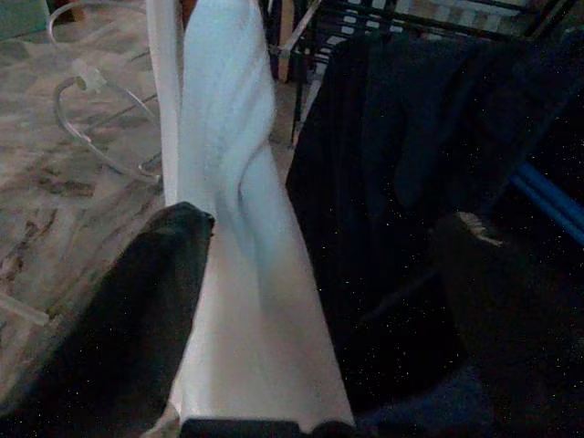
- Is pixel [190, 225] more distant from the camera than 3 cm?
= yes
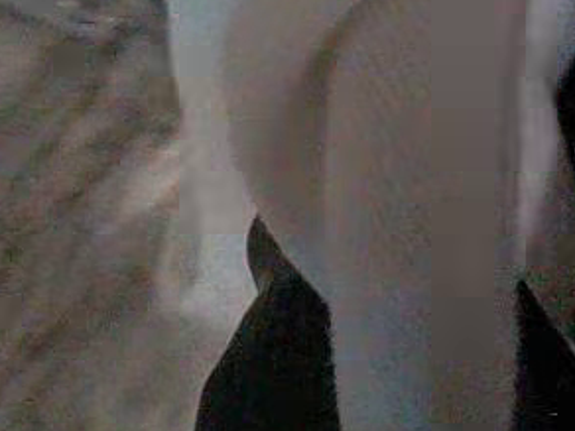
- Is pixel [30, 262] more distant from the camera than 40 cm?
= yes
